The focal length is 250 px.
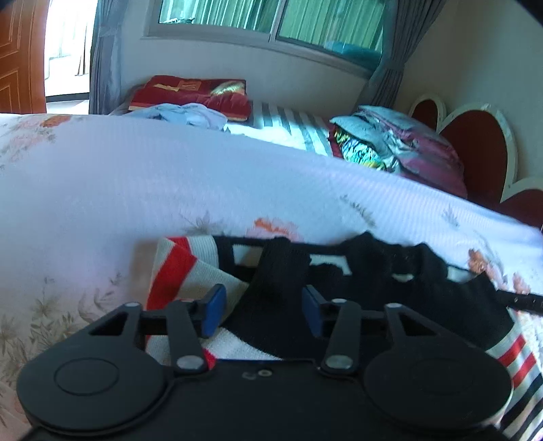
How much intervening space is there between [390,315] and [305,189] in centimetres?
24.7

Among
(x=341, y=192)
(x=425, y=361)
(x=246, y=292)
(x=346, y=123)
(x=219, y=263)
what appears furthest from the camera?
(x=346, y=123)

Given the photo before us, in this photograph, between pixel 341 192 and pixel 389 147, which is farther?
pixel 389 147

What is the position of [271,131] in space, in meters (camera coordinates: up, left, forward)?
(0.486, -0.027, 1.186)

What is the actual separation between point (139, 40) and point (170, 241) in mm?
1790

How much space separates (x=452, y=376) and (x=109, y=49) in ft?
6.242

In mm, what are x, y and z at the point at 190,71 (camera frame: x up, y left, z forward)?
(1042, 495, 1374)

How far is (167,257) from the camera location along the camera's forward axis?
0.169 meters

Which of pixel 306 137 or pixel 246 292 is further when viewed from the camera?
pixel 306 137

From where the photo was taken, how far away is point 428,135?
89.5 cm

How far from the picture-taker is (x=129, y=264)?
184mm

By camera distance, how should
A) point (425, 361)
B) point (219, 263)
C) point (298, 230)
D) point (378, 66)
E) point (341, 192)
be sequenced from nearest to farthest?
1. point (425, 361)
2. point (219, 263)
3. point (298, 230)
4. point (341, 192)
5. point (378, 66)

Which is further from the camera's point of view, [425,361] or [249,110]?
[249,110]

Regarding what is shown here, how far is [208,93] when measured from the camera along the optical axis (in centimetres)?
119.7

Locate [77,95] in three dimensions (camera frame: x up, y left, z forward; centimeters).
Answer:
(155.0, 215.4, 197.8)

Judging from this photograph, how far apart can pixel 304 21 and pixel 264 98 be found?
0.749 meters

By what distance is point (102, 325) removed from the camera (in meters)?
0.073

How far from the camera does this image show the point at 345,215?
297mm

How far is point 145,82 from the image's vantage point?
1340 mm

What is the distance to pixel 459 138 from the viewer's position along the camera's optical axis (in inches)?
44.10

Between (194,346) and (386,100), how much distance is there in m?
1.945

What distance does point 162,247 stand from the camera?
173mm

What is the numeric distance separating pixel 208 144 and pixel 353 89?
1.637 meters
